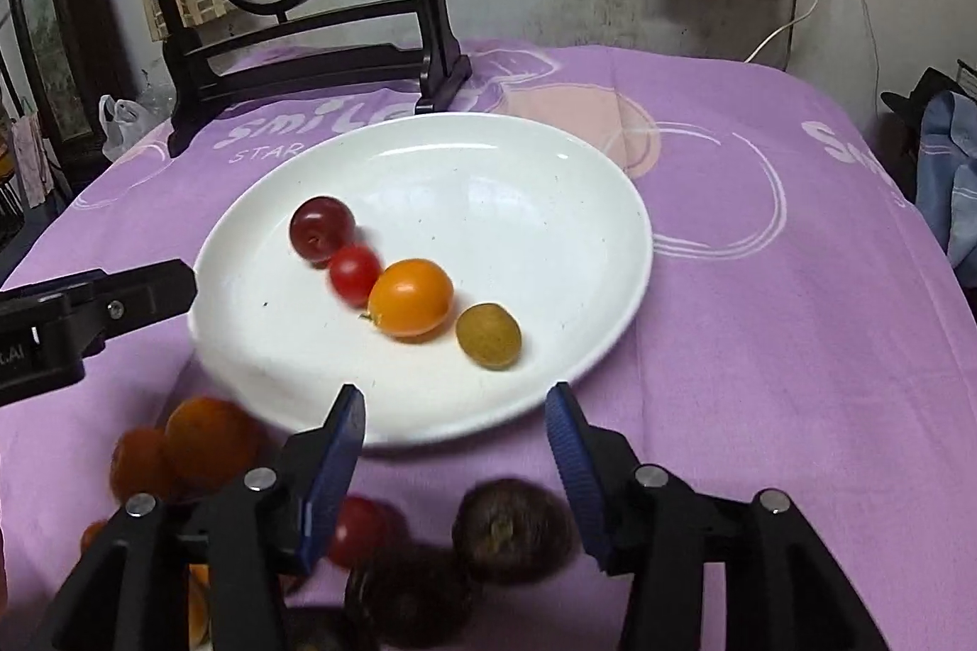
Q: Which way, left or right, should the view swing so the shot moves off the dark plum and onto the yellow-green fruit at (489, 335)?
A: Right
Q: Which half of the photo could be discarded by mistake without losing the dark plum, right or left?
A: Right
